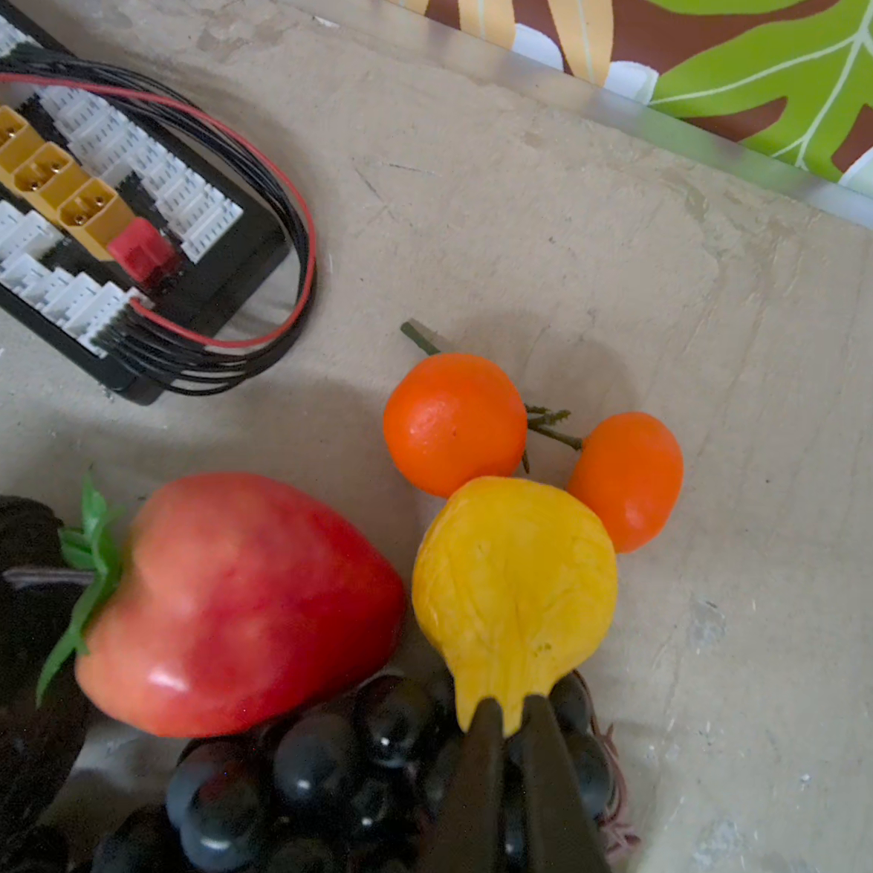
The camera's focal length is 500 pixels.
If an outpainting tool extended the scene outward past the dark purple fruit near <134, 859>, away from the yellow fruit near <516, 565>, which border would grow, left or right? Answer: left
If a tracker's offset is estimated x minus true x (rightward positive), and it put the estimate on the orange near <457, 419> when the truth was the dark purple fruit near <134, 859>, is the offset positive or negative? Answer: positive
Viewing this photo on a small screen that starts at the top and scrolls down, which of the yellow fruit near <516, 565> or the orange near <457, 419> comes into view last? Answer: the yellow fruit
